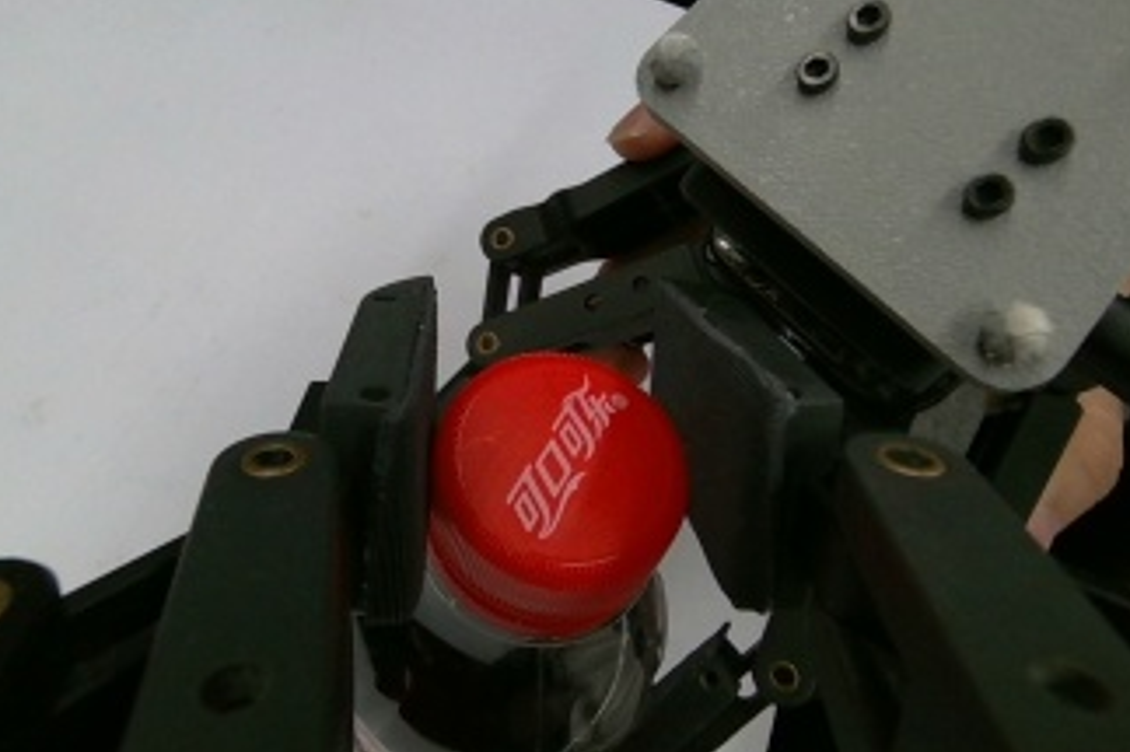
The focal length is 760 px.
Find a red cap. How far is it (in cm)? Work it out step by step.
Location: (558, 456)
Endpoints: (559, 355), (559, 638)
Size in pixels = 638 − 355 = 283 px
Actual size ≈ 3.4 cm
Distance from the camera = focal length × actual size ÷ size in pixels = 760 × 3.4 ÷ 283 = 9.1 cm
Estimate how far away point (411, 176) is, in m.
0.361
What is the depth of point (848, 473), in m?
0.073
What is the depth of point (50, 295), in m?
0.299
